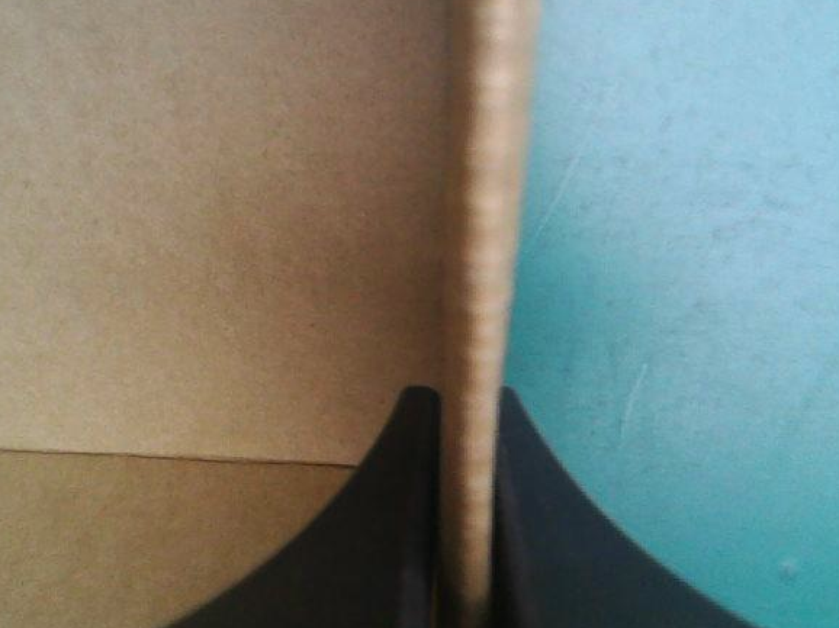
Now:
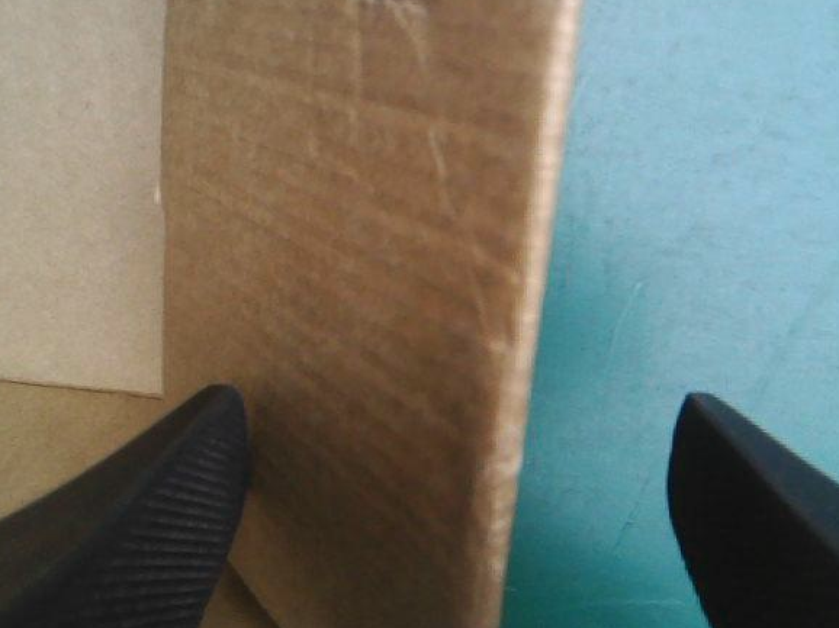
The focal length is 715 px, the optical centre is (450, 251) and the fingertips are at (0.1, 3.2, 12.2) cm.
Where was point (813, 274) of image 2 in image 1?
[824, 344]
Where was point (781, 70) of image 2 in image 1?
[780, 137]
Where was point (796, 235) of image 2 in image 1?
[804, 306]
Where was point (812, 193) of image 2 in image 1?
[818, 262]
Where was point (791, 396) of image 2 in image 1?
[809, 468]
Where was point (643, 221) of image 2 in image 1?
[645, 301]
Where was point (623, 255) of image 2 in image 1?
[626, 337]
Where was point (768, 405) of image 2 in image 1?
[785, 478]
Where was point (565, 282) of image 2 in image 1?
[568, 366]
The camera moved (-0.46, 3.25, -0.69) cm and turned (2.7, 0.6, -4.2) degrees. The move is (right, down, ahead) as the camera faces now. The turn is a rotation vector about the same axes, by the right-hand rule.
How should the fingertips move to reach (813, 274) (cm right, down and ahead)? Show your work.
Same point in image 1: (824, 344)
Lens distortion: small
Without the rotation = (824, 344) rotated by (-2.7, -0.6, 4.2) degrees = (808, 405)
Disparity in y = 405 - 274 = 131 px
Pixels from centre = 405 - 251 = 154 px
Depth = (focal length * move down - pixels from centre * move ahead) / disparity = (715 * 3.25 - 154 * (-0.69)) / 131 = (2323.75 - (-106.26)) / 131 = 2430.01 / 131 = 18.5 cm
Right of the camera = (x - centre x) * depth / focal length = (813 - 450) * 18.5 / 715 = 9.4 cm
Down from the camera = (y - centre y) * depth / focal length = (274 - 251) * 18.5 / 715 = 0.6 cm
From the fingertips = (right, down, depth) - fingertips = (9.4, 0.6, 18.5) - (0.1, 3.2, 12.2) = (9.3, -2.6, 6.3) cm
Is that point where the fingertips would close? no
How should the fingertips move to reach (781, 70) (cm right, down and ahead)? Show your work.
Same point in image 1: (780, 137)
Lens distortion: small
Without the rotation = (780, 137) rotated by (-2.7, -0.6, 4.2) degrees = (775, 196)
Disparity in y = 196 - 70 = 126 px
Pixels from centre = 196 - 251 = -55 px
Depth = (focal length * move down - pixels from centre * move ahead) / disparity = (715 * 3.25 - (-55) * (-0.69)) / 126 = (2323.75 - 37.95) / 126 = 2285.8 / 126 = 18.1 cm
Right of the camera = (x - centre x) * depth / focal length = (781 - 450) * 18.1 / 715 = 8.4 cm
Down from the camera = (y - centre y) * depth / focal length = (70 - 251) * 18.1 / 715 = -4.6 cm
From the fingertips = (right, down, depth) - fingertips = (8.4, -4.6, 18.1) - (0.1, 3.2, 12.2) = (8.3, -7.8, 5.9) cm
Is that point where the fingertips would close? no
